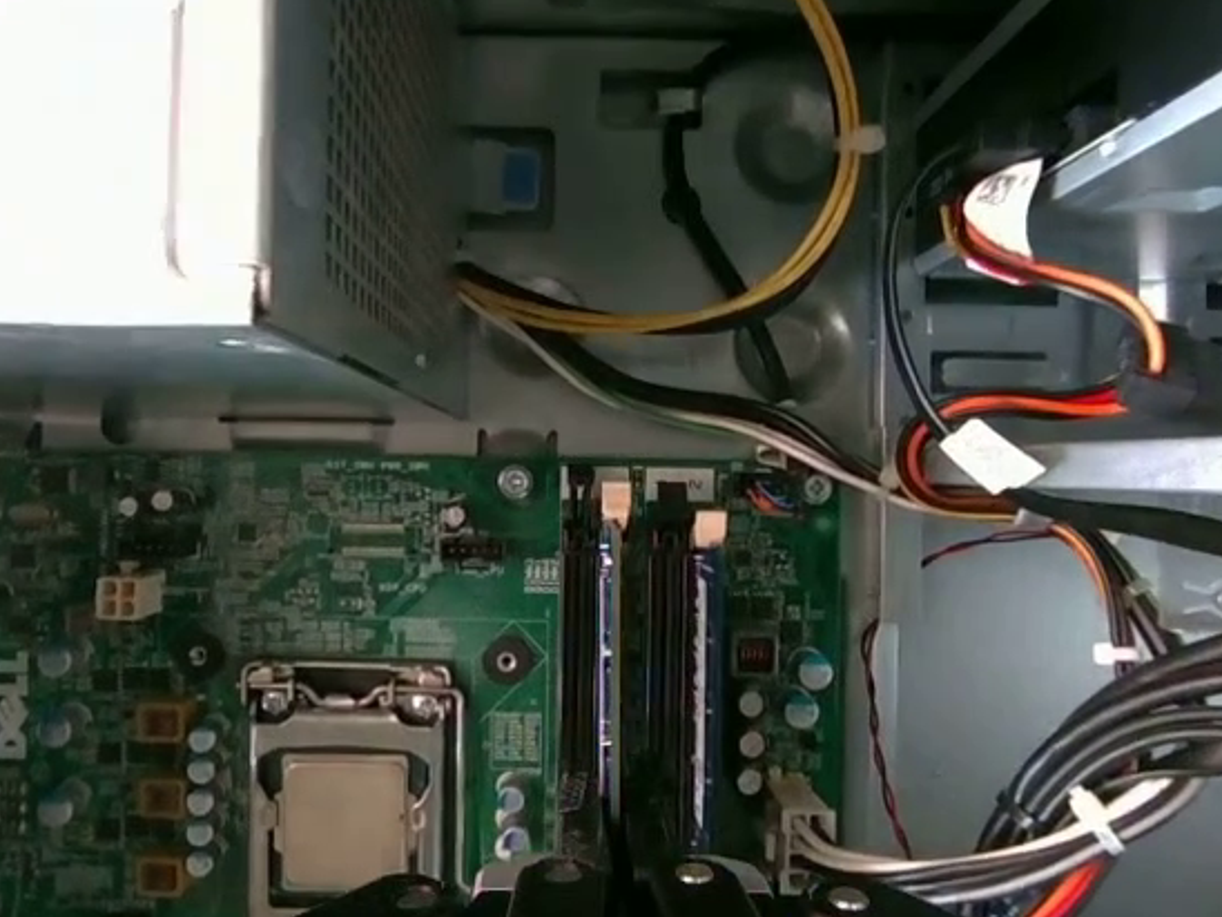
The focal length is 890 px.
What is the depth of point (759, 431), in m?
0.208
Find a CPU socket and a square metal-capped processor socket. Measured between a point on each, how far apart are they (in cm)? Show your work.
CPU socket: at (353, 741), depth ≈ 20.9 cm
Square metal-capped processor socket: at (360, 793), depth ≈ 20.8 cm
Offset in the image plane ≈ 1.2 cm
Depth offset = 20.9 − 20.8 = 0.1 cm
Straight-line distance = √(offset in the image plane² + depth offset²) = √(1.2² + 0.1²) = 1.2 cm
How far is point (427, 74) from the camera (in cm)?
15.9
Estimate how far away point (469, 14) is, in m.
0.218
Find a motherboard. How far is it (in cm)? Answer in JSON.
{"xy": [181, 697], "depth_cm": 21.1}
